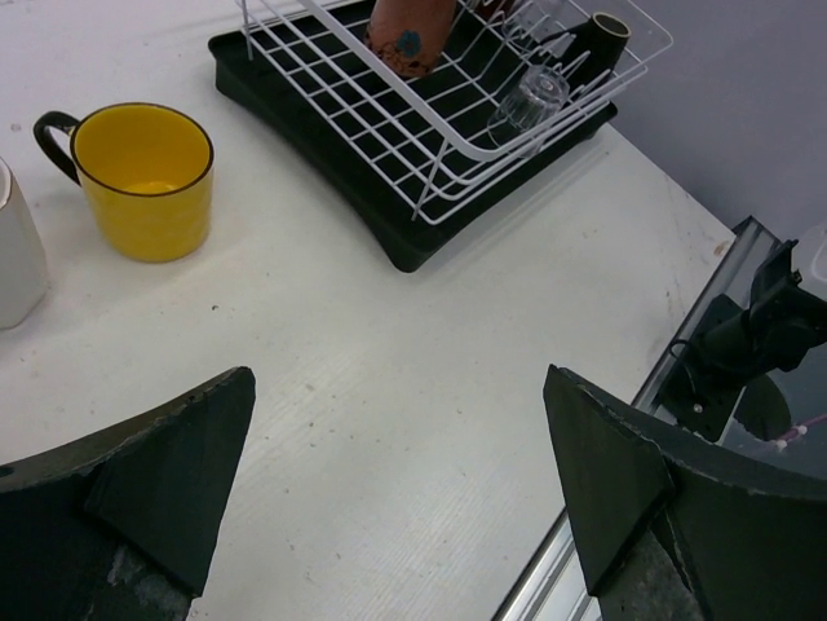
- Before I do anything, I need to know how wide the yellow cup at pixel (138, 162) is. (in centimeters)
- about 9.3 centimeters
